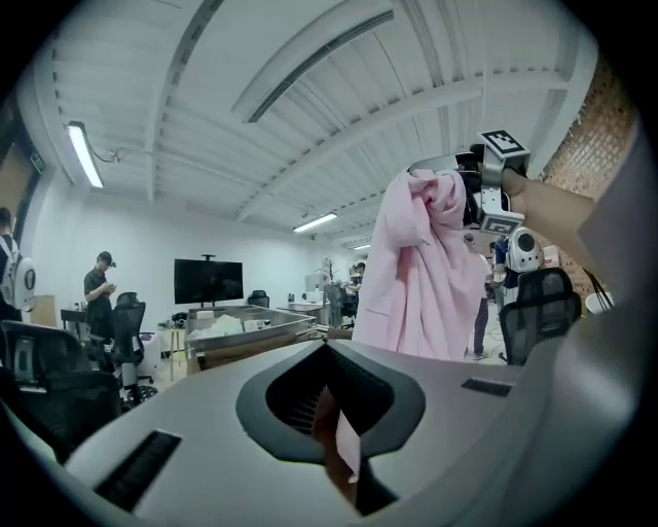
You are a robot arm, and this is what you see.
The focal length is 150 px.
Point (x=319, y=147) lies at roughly one hundred sixty-nine centimetres from the camera.
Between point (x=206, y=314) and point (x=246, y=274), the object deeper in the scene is point (x=246, y=274).
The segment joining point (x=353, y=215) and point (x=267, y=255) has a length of two hundred thirty-seven centimetres.
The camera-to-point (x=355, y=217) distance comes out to three hundred ninety-eight centimetres.
